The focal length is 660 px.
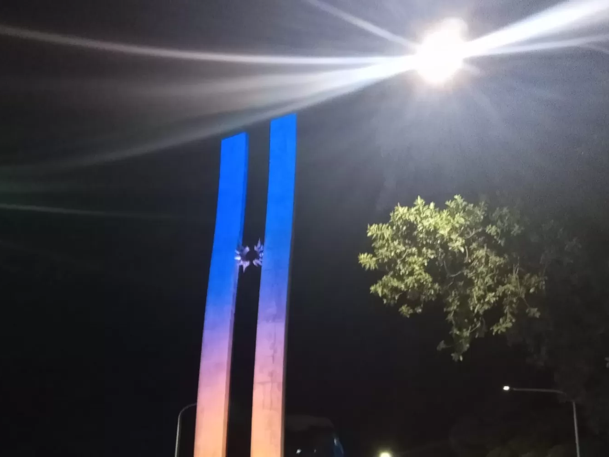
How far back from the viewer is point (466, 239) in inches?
368

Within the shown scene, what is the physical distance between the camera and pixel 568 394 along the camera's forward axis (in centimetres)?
990

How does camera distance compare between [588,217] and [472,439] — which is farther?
[472,439]

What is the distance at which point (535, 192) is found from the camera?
9.02 metres

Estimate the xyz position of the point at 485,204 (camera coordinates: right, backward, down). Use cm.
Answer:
(251, -928, -33)

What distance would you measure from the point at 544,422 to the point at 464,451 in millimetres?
5792

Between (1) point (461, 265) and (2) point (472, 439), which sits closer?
(1) point (461, 265)

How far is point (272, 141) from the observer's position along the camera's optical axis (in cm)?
1561

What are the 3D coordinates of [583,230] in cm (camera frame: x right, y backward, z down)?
(359, -861, 2)

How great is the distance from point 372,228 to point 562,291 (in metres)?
2.67

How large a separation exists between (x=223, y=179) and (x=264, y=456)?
6492 mm

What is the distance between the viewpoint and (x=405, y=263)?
30.7 feet

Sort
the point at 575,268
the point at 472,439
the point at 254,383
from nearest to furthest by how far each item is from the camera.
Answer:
1. the point at 575,268
2. the point at 254,383
3. the point at 472,439

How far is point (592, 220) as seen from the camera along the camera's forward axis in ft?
28.0

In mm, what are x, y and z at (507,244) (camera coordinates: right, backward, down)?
(2771, -9109, 221)

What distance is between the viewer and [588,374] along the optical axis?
9276mm

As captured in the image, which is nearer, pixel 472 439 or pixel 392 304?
pixel 392 304

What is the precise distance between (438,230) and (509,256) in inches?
40.0

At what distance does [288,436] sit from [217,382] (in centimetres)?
2514

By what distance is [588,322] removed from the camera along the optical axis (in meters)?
8.83

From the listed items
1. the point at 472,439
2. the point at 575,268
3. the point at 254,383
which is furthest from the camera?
the point at 472,439

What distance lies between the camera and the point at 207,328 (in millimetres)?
15099

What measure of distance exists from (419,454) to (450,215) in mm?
34736
